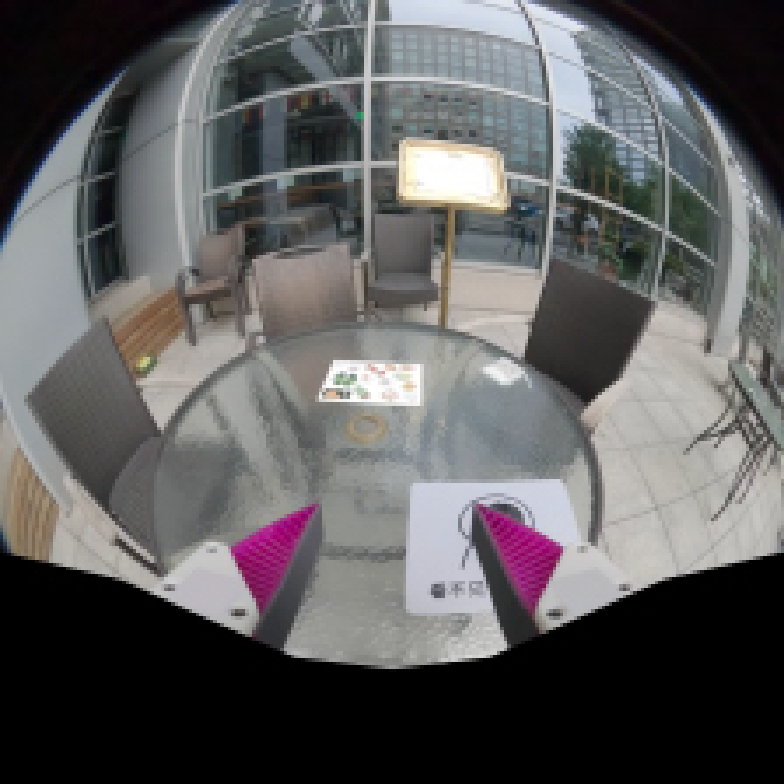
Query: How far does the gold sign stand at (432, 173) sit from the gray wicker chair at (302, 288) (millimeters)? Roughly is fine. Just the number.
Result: 816
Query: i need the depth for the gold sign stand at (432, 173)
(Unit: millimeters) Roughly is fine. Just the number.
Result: 938
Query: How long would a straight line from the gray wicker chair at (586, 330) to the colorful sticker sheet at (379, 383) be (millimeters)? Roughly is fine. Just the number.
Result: 930
